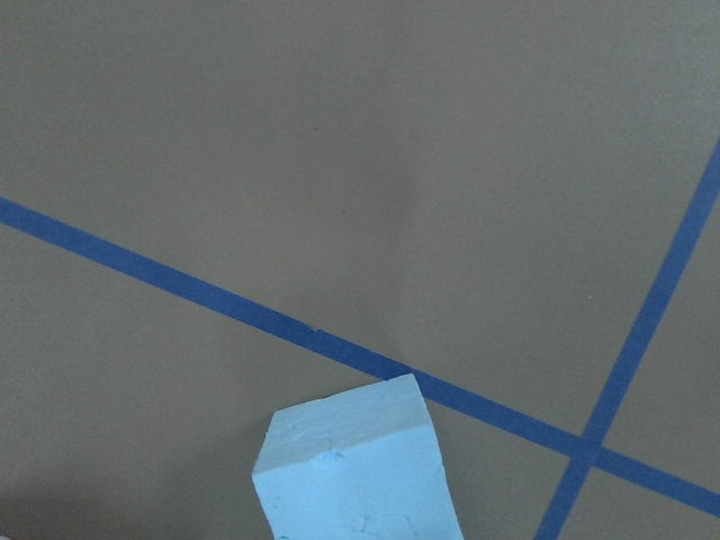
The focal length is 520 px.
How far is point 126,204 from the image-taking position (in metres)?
0.214

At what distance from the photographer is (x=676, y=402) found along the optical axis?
9.06 inches

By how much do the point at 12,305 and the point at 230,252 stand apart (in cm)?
9.3

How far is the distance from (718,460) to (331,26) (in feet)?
0.831

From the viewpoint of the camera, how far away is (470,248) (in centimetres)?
22.1

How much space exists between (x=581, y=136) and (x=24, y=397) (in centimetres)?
25.9

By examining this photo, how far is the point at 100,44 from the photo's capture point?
0.209 metres

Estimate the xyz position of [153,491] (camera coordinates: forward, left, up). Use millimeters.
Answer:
(225, 89, -95)

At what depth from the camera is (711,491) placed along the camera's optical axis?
0.235 meters

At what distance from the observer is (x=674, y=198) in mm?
222

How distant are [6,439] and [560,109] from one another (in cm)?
27.2

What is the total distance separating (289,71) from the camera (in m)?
0.212

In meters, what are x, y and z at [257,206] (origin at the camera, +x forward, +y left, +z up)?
(0.216, 0.043, 0.027)

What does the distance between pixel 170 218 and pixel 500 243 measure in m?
0.138

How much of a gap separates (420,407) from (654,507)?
136 mm

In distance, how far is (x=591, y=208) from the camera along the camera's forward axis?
0.221m

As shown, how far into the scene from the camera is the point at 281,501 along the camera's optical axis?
167mm

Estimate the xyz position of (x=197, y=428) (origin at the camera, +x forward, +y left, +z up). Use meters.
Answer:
(0.223, 0.070, -0.067)
